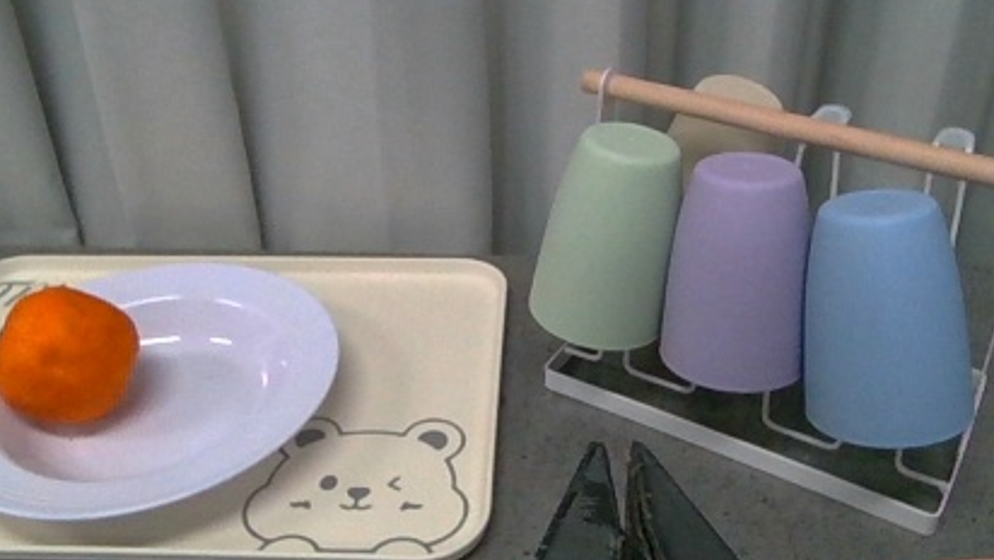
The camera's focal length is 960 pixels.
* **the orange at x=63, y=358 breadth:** 7.1 centimeters
